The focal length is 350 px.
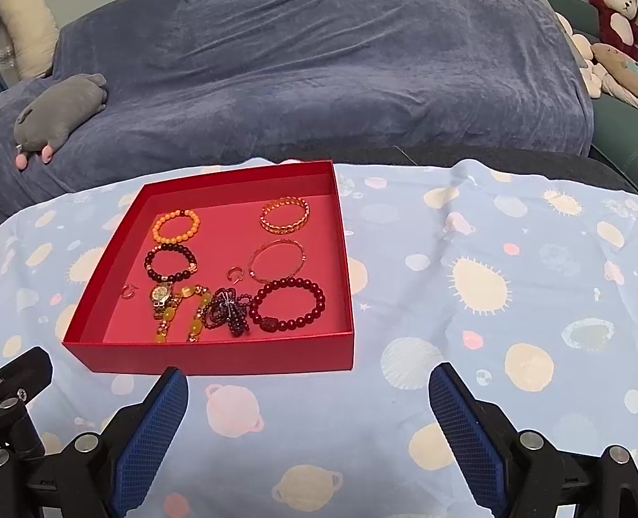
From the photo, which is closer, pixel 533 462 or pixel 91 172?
pixel 533 462

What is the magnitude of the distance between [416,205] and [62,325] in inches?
16.94

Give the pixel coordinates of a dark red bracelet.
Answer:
(288,305)

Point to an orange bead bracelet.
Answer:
[176, 226]

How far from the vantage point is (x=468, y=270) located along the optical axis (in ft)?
1.015

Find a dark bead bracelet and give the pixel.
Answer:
[170,262]

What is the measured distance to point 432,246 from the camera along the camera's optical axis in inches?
13.57

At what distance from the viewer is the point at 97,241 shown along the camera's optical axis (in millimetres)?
404

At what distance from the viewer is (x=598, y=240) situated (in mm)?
334

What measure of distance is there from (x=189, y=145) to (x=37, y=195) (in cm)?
58.9

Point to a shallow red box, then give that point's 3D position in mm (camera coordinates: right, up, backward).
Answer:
(218,360), at (-72, -72, -235)

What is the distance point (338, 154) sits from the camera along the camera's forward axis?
510 mm

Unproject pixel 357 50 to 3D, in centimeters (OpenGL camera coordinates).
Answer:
(13.7, 72.4, -103.7)

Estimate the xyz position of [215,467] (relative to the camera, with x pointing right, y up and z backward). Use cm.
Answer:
(-7.1, -14.3, -20.0)

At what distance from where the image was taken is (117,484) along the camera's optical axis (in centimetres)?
5.6

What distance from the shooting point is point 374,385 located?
240mm

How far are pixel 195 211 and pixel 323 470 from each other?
33.8 cm

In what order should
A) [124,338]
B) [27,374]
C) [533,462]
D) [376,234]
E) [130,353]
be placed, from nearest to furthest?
[533,462], [27,374], [130,353], [124,338], [376,234]

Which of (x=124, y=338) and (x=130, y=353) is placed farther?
(x=124, y=338)

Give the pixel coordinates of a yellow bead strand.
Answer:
(190, 321)

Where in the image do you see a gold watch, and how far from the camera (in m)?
(162, 295), 0.304 m

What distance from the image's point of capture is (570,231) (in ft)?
1.144

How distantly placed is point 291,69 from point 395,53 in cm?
36.5
